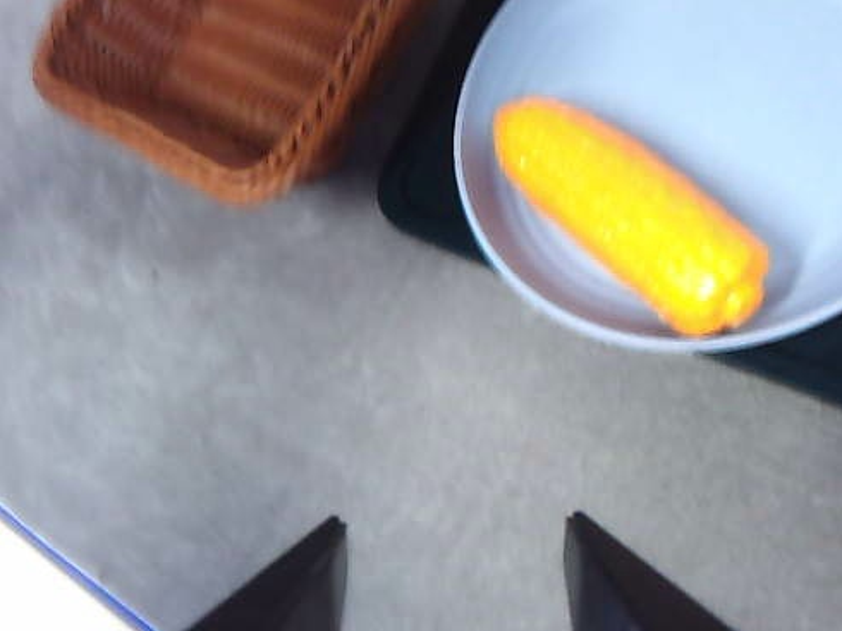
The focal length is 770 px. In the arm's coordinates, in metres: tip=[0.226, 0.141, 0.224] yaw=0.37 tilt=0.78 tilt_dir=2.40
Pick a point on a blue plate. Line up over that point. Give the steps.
Blue plate: at (817, 64)
Going straight down, the gripper lands at: (658, 581)
Error right in the picture: about 0.079 m
Error up in the picture: about 0.201 m
Picture right, in the arm's axes = (cos(yaw), sin(yaw)) = (cos(0.37), sin(0.37)) = (0.932, 0.362)
Picture up, in the arm's axes = (-sin(yaw), cos(yaw)) = (-0.362, 0.932)
Move = error right * picture right + error up * picture up = 0.079 * (0.932, 0.362) + 0.201 * (-0.362, 0.932) = (0.001, 0.216) m
New position = tip + move = (0.226, 0.141) + (0.001, 0.216) = (0.227, 0.357) m
Length of the move = sqrt(0.001^2 + 0.216^2) = 0.216 m
Lined up already (within 0.02 m)? 0.216 >= 0.02, so no
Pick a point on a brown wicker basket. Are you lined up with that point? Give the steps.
Brown wicker basket: at (217, 64)
Going straight down, the gripper lands at: (658, 581)
Error right in the picture: about -0.216 m
Error up in the picture: about 0.276 m
Picture right, in the arm's axes = (cos(yaw), sin(yaw)) = (cos(0.37), sin(0.37)) = (0.932, 0.362)
Picture up, in the arm's axes = (-sin(yaw), cos(yaw)) = (-0.362, 0.932)
Move = error right * picture right + error up * picture up = -0.216 * (0.932, 0.362) + 0.276 * (-0.362, 0.932) = (-0.301, 0.179) m
New position = tip + move = (0.226, 0.141) + (-0.301, 0.179) = (-0.075, 0.320) m
Length of the move = sqrt((-0.301)^2 + 0.179^2) = 0.350 m
Lined up (within 0.02 m)? 0.350 >= 0.02, so no
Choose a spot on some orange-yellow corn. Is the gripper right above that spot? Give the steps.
Orange-yellow corn: at (631, 217)
Going straight down, the gripper lands at: (658, 581)
Error right in the picture: about 0.008 m (measured parallel to the ground, though from here the point appears left of the landing spot)
Error up in the picture: about 0.128 m
Picture right, in the arm's axes = (cos(yaw), sin(yaw)) = (cos(0.37), sin(0.37)) = (0.932, 0.362)
Picture up, in the arm's axes = (-sin(yaw), cos(yaw)) = (-0.362, 0.932)
Move = error right * picture right + error up * picture up = 0.008 * (0.932, 0.362) + 0.128 * (-0.362, 0.932) = (-0.039, 0.122) m
New position = tip + move = (0.226, 0.141) + (-0.039, 0.122) = (0.187, 0.263) m
Length of the move = sqrt((-0.039)^2 + 0.122^2) = 0.128 m
Lined up (within 0.02 m)? 0.128 >= 0.02, so no
